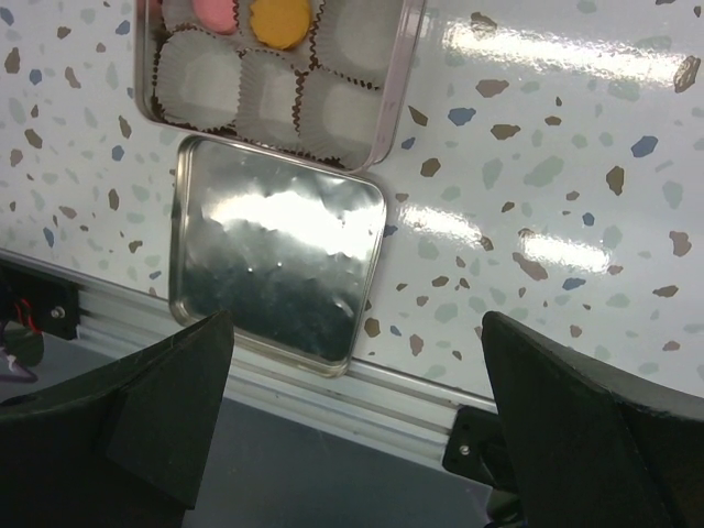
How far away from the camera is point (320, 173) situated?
347 millimetres

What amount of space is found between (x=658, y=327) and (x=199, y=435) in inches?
13.04

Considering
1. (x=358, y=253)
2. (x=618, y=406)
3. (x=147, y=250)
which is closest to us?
(x=618, y=406)

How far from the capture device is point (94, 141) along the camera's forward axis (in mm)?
395

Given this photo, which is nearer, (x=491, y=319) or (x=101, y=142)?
(x=491, y=319)

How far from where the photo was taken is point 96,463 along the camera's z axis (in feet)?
0.241

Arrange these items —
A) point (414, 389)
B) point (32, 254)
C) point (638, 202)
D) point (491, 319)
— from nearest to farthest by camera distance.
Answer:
point (491, 319), point (638, 202), point (414, 389), point (32, 254)

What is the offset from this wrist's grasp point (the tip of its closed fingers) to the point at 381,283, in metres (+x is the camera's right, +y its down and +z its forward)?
(0.019, -0.007, 0.216)

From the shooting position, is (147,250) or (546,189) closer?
(546,189)

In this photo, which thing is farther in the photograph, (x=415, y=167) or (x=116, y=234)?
(x=116, y=234)

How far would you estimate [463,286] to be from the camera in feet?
1.139

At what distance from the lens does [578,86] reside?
281mm

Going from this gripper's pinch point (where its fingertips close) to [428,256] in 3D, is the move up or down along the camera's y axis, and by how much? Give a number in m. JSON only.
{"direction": "up", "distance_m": 0.029}

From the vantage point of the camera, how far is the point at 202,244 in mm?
396

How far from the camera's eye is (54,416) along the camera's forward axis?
64 millimetres

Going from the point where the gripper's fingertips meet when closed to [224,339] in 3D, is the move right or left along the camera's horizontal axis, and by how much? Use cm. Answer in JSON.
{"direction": "left", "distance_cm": 4.3}

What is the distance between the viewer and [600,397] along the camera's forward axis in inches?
3.02

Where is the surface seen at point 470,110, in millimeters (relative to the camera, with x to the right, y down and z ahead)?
(77, -113, 303)

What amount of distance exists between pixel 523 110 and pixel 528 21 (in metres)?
0.055

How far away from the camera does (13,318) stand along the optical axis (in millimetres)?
481

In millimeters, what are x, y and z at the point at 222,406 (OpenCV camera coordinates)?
(-146, 143, 455)

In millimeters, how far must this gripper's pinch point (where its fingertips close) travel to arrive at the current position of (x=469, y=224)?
206

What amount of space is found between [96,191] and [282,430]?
0.298 m

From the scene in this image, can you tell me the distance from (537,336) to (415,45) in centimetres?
25.2

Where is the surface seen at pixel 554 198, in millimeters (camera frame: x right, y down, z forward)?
(139, -52, 308)

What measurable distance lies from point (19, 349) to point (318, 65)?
49.8 centimetres

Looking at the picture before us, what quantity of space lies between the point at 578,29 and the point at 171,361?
1.000ft
